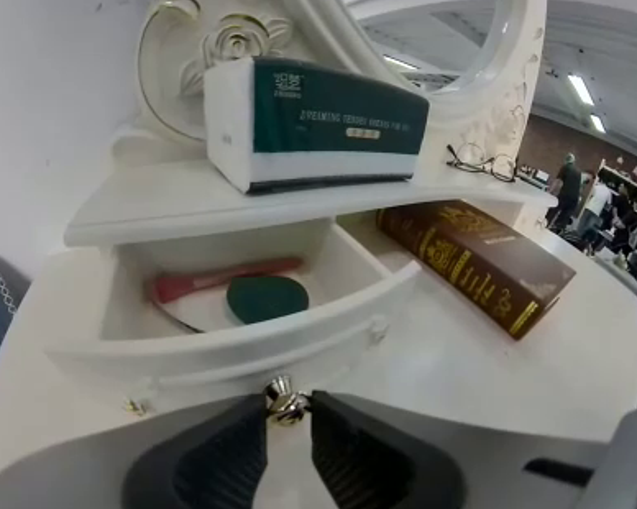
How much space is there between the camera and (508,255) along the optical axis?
9.45 inches

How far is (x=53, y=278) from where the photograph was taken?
0.177 meters

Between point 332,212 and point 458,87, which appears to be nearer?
point 332,212

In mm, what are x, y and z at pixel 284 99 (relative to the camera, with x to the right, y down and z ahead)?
(-16, -85, 123)

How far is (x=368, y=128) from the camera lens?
168 millimetres

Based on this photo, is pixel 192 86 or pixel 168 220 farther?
pixel 192 86

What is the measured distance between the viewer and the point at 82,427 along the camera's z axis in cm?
8.9

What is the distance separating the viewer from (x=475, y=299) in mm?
233

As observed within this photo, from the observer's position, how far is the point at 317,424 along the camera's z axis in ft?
0.296

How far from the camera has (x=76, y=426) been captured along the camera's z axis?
0.088 metres

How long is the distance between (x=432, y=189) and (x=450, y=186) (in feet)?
0.131

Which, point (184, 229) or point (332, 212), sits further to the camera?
point (332, 212)

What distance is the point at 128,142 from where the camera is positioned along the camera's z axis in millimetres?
186

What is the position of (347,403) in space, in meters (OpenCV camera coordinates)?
(0.012, 0.056, 0.085)

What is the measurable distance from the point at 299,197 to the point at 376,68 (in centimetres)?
20.8

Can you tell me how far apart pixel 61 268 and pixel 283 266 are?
0.254m

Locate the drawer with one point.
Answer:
(253,342)

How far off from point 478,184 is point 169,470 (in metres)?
0.392
